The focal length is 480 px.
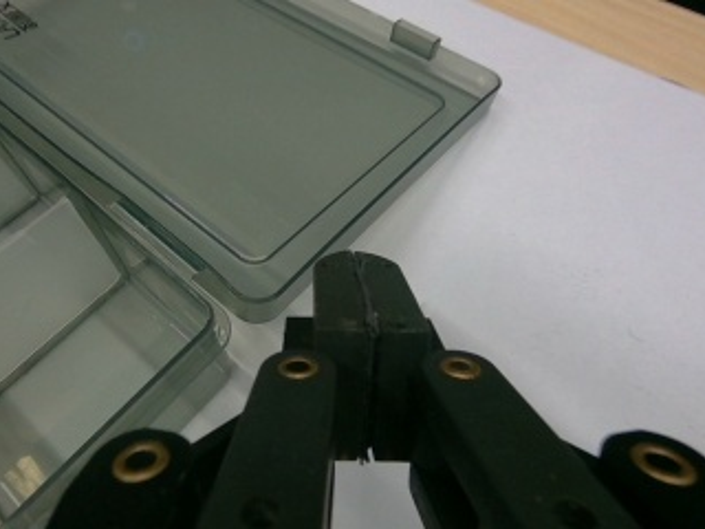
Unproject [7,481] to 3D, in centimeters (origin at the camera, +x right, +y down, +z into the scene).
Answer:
(-8.9, 5.6, 11.5)

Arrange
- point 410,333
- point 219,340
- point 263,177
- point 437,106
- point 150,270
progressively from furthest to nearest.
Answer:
1. point 437,106
2. point 263,177
3. point 150,270
4. point 219,340
5. point 410,333

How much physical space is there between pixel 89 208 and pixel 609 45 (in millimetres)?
257

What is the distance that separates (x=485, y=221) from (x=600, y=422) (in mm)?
69

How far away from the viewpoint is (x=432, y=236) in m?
0.162

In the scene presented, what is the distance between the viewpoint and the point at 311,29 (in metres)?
0.206

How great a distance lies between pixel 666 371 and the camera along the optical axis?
14.6 centimetres

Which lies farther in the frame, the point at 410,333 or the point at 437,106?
the point at 437,106

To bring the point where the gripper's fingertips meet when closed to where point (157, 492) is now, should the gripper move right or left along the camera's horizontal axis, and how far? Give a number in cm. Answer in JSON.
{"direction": "left", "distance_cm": 2.0}

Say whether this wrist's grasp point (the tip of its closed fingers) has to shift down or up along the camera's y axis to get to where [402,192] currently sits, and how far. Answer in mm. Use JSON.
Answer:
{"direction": "up", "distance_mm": 34}

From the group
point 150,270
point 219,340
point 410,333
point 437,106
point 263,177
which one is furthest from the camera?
point 437,106

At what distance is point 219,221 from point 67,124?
7.4 centimetres

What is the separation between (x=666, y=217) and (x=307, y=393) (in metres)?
0.159

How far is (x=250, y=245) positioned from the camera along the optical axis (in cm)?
15.2

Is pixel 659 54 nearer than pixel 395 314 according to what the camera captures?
No

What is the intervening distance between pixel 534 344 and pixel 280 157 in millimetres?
104

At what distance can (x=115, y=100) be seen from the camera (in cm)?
17.7

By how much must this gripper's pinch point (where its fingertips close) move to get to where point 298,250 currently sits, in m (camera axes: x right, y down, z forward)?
(-0.017, -0.013, 0.041)

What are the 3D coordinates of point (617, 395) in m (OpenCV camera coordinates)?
(0.074, 0.037, 0.141)

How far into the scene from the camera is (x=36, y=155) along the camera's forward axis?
0.115m

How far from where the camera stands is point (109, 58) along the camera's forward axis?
18.7 cm

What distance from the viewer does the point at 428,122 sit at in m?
0.183

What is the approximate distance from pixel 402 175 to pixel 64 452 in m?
0.134

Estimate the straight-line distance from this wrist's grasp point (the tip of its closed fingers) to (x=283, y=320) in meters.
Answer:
0.039

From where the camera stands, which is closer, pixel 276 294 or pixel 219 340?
pixel 219 340

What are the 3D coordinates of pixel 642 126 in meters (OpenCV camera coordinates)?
(0.109, -0.052, 0.191)

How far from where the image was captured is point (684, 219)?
0.563 feet
